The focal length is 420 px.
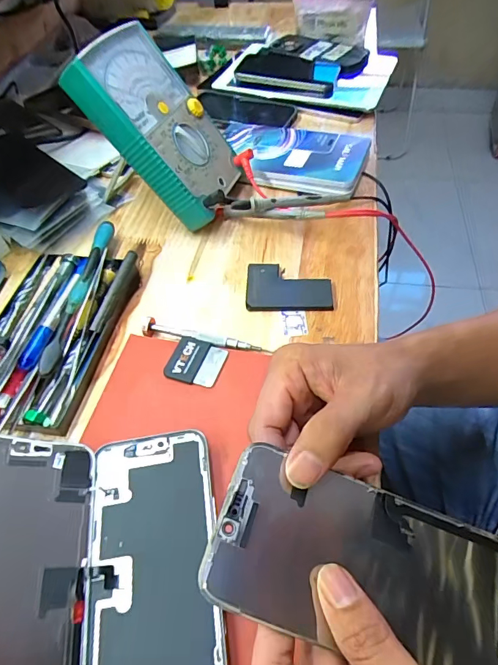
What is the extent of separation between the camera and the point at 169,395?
0.315 meters

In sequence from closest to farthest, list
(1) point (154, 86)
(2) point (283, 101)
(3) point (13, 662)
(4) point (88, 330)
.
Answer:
(3) point (13, 662) → (4) point (88, 330) → (1) point (154, 86) → (2) point (283, 101)

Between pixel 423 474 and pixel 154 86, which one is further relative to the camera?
pixel 423 474

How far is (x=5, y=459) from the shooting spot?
24.5 centimetres

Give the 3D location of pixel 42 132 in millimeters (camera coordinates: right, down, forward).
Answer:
(-256, -247, 540)

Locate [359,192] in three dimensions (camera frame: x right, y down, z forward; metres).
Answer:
(0.126, -0.159, 0.487)

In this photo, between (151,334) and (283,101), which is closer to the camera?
(151,334)

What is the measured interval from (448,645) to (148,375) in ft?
0.972

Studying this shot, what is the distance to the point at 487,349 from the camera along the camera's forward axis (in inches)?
11.35

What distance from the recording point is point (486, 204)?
6.014ft

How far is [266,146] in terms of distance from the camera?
514 mm

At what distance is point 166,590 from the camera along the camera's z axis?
0.758 feet

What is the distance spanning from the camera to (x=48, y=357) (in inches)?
12.50

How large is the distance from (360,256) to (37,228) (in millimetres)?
307

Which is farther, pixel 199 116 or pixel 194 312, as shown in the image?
pixel 199 116

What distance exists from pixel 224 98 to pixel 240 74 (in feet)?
0.148

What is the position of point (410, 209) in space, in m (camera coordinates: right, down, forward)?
(0.674, -0.512, 1.772)

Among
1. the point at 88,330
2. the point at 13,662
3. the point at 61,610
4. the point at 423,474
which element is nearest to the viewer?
the point at 13,662

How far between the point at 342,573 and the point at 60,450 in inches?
7.20

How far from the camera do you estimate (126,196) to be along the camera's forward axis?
48.6cm

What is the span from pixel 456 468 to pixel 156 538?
332mm

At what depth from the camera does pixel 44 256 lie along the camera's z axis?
16.11 inches

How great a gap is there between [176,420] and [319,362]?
12.6cm
